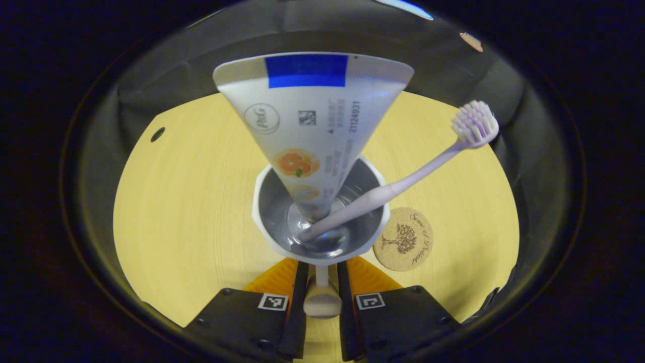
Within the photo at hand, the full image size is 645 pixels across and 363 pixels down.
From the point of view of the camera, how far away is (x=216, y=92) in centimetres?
34.5

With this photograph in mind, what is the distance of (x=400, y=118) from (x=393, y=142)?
10.6 cm

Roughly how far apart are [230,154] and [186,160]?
0.357 feet

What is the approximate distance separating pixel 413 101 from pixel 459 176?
289 millimetres

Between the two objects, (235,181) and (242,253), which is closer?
(242,253)

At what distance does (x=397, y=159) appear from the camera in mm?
252

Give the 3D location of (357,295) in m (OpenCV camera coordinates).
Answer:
(0.020, 0.070, 0.069)

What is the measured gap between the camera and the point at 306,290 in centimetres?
8.6

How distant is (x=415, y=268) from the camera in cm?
17.0

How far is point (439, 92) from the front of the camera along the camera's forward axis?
0.35 meters

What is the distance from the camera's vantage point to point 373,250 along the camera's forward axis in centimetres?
18.3

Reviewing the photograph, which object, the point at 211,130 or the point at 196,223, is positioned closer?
the point at 196,223

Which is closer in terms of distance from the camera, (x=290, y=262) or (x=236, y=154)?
(x=290, y=262)

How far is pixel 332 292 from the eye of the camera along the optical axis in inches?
3.12

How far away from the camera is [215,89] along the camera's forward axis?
0.34 metres

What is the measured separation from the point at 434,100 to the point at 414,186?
0.47 m

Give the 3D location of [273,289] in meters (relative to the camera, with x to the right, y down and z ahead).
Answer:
(-0.031, 0.074, 0.079)
